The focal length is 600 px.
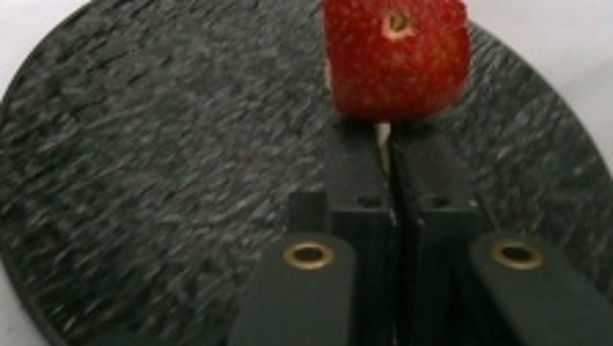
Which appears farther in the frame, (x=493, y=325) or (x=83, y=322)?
(x=83, y=322)

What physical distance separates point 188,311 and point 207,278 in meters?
0.012

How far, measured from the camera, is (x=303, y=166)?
0.209 metres

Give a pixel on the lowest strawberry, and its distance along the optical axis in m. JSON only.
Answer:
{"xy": [394, 26], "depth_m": 0.090}

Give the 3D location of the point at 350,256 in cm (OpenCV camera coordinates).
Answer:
(0.5, 1.0, 7.3)

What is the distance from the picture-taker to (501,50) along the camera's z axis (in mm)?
255

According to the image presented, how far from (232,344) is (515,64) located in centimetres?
22.4

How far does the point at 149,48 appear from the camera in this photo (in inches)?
8.64

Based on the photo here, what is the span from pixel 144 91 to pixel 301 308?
6.31 inches

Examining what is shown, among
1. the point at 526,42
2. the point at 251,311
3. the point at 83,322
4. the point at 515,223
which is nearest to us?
the point at 251,311

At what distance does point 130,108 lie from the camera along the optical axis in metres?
0.201

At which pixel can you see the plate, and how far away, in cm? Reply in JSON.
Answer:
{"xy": [147, 138], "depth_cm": 19.6}

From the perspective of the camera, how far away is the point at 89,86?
0.651 feet

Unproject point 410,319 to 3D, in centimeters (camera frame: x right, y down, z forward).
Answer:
(1.4, 1.9, 8.1)

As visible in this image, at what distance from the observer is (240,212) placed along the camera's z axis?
189 mm

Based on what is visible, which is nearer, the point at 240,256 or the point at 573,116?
the point at 240,256

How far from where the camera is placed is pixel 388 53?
91mm

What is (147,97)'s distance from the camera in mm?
207

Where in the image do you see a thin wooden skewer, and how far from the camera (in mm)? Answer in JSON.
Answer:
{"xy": [383, 130], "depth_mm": 101}

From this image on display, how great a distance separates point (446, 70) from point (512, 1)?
267 mm
